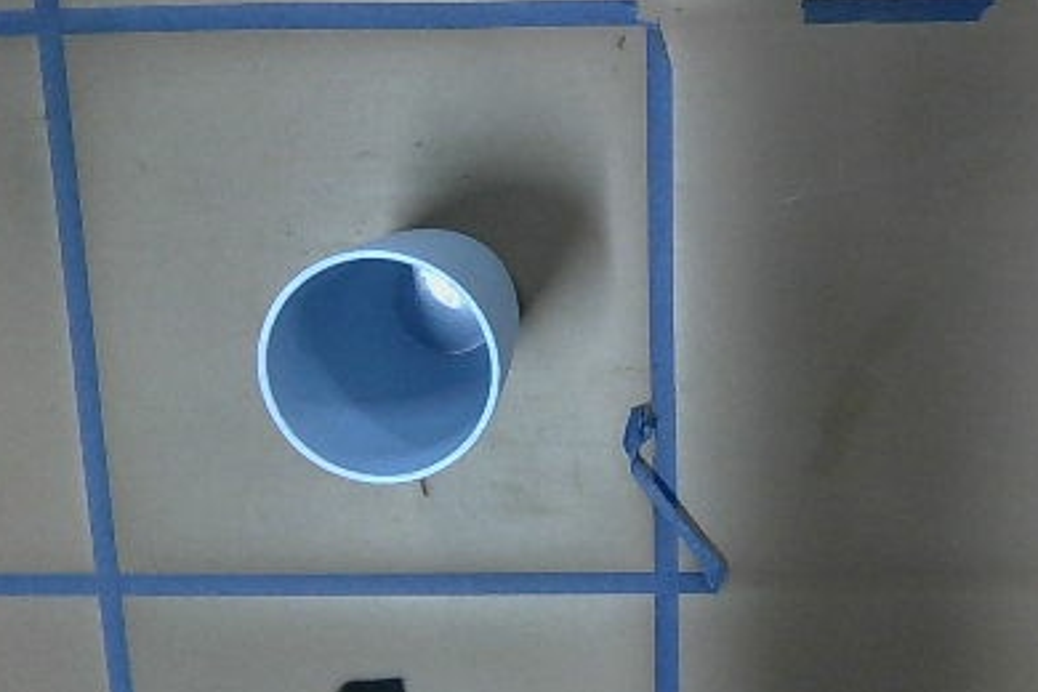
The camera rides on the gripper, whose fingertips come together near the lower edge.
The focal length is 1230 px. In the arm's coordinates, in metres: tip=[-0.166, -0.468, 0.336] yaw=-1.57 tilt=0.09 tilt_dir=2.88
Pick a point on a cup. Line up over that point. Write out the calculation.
Cup: pixel (384, 347)
Going straight down, the gripper lands at: (747, 230)
Offset right in the image ≈ -0.143 m
Offset up in the image ≈ -0.043 m
Image right, in the arm's axes = (cos(yaw), sin(yaw)) = (cos(-1.57), sin(-1.57)) = (0.001, -1.000)
Image up, in the arm's axes = (-sin(yaw), cos(yaw)) = (1.000, 0.001)
Move = offset right × image right + offset up × image up = -0.143 × (0.001, -1.000) + (-0.043) × (1.000, 0.001) = (-0.043, 0.143) m
Goal = tip + move = (-0.166, -0.468) + (-0.043, 0.143) = (-0.209, -0.325) m
Distance to move = √((-0.043)² + 0.143²) = 0.149 m
Already lined up (within 0.02 m)? 0.149 ≥ 0.02, so no
